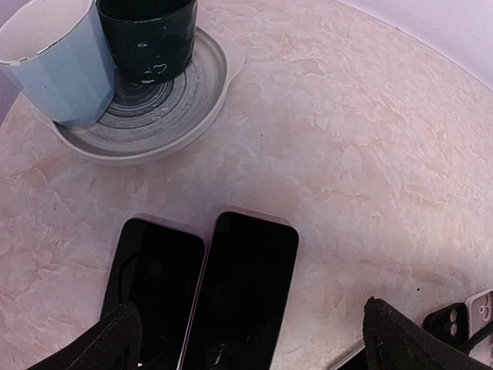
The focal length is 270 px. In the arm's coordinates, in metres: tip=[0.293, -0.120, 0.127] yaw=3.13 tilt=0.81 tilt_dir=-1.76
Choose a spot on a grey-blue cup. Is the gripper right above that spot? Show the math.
Grey-blue cup: at (55, 57)
Where the gripper would land: (223, 299)
Error right in the picture ≈ -0.119 m
Error up in the picture ≈ 0.137 m
Picture right, in the arm's axes = (cos(yaw), sin(yaw)) = (cos(3.13), sin(3.13)) = (-1.000, 0.012)
Picture up, in the arm's axes = (-sin(yaw), cos(yaw)) = (-0.012, -1.000)
Move = error right · picture right + error up · picture up = -0.119 · (-1.000, 0.012) + 0.137 · (-0.012, -1.000) = (0.117, -0.138) m
New position = tip + move = (0.293, -0.120) + (0.117, -0.138) = (0.410, -0.258) m
Distance to move = √(0.117² + (-0.138)²) = 0.181 m
Lined up (within 0.02 m)? 0.181 ≥ 0.02, so no
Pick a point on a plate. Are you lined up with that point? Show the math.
Plate: at (149, 121)
Where the gripper would land: (223, 299)
Error right in the picture ≈ -0.070 m
Error up in the picture ≈ 0.151 m
Picture right, in the arm's axes = (cos(yaw), sin(yaw)) = (cos(3.13), sin(3.13)) = (-1.000, 0.012)
Picture up, in the arm's axes = (-sin(yaw), cos(yaw)) = (-0.012, -1.000)
Move = error right · picture right + error up · picture up = -0.070 · (-1.000, 0.012) + 0.151 · (-0.012, -1.000) = (0.068, -0.152) m
New position = tip + move = (0.293, -0.120) + (0.068, -0.152) = (0.361, -0.272) m
Distance to move = √(0.068² + (-0.152)²) = 0.167 m
Lined up (within 0.02 m)? 0.167 ≥ 0.02, so no
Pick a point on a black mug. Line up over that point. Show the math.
Black mug: at (149, 34)
Where the gripper would land: (223, 299)
Error right in the picture ≈ -0.067 m
Error up in the picture ≈ 0.189 m
Picture right, in the arm's axes = (cos(yaw), sin(yaw)) = (cos(3.13), sin(3.13)) = (-1.000, 0.012)
Picture up, in the arm's axes = (-sin(yaw), cos(yaw)) = (-0.012, -1.000)
Move = error right · picture right + error up · picture up = -0.067 · (-1.000, 0.012) + 0.189 · (-0.012, -1.000) = (0.065, -0.190) m
New position = tip + move = (0.293, -0.120) + (0.065, -0.190) = (0.358, -0.310) m
Distance to move = √(0.065² + (-0.190)²) = 0.201 m
Already lined up (within 0.02 m)? 0.201 ≥ 0.02, so no
